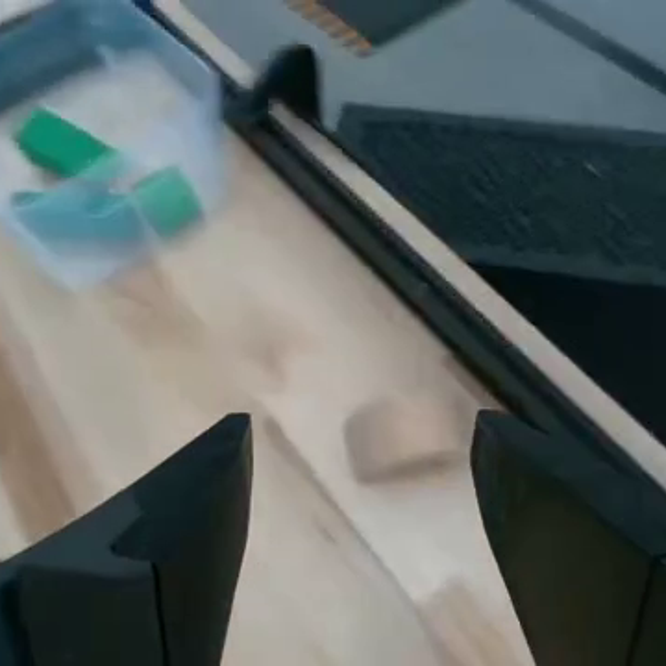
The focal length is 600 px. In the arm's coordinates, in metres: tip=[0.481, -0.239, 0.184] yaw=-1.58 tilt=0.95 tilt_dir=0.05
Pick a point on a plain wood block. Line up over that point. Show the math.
Plain wood block: at (394, 439)
Spot straight below the gripper: (367, 608)
Error right in the picture: about 0.017 m
Error up in the picture: about 0.075 m
Picture right, in the arm's axes = (cos(yaw), sin(yaw)) = (cos(-1.58), sin(-1.58)) = (-0.009, -1.000)
Picture up, in the arm's axes = (-sin(yaw), cos(yaw)) = (1.000, -0.009)
Move = error right * picture right + error up * picture up = 0.017 * (-0.009, -1.000) + 0.075 * (1.000, -0.009) = (0.075, -0.018) m
Target = tip + move = (0.481, -0.239) + (0.075, -0.018) = (0.556, -0.257) m
Length of the move = sqrt(0.075^2 + (-0.018)^2) = 0.077 m
Lined up before moving (within 0.02 m)? 0.077 >= 0.02, so no
